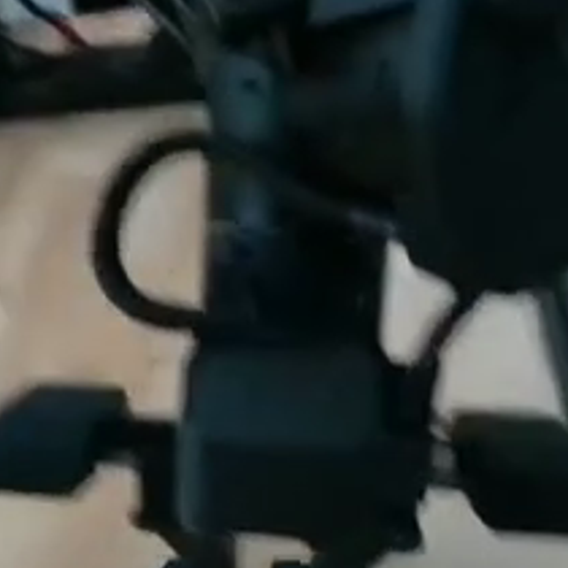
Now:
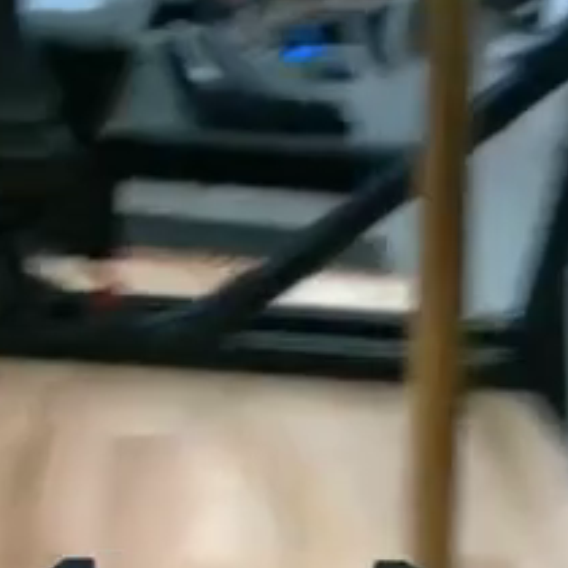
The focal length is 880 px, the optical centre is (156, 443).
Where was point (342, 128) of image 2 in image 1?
out of view
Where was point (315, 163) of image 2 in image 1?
out of view
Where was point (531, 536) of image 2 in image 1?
hidden
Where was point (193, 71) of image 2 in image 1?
out of view
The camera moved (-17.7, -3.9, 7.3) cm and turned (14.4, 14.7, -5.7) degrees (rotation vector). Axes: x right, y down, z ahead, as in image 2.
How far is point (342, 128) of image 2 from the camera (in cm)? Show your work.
Match in image 1: out of view, so can't triangulate
Depth ≈ 91.5 cm
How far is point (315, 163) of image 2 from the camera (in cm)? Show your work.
Match in image 1: out of view, so can't triangulate
Depth ≈ 89.1 cm
